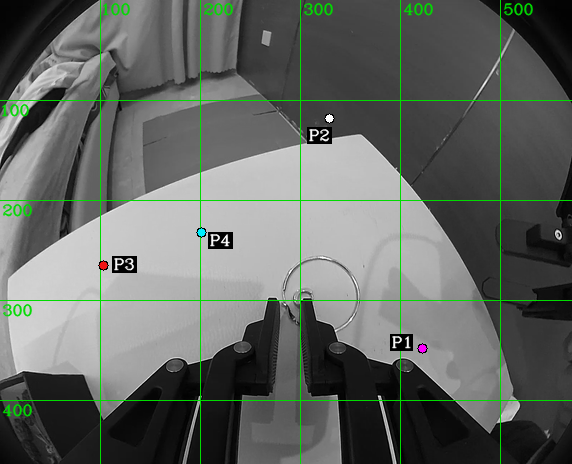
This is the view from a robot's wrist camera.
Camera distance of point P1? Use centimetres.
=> 12.7cm
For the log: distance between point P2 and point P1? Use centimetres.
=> 80.2cm
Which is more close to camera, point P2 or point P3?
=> Point P3
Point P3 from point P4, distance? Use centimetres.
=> 8.0cm
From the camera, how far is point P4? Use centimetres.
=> 14.1cm
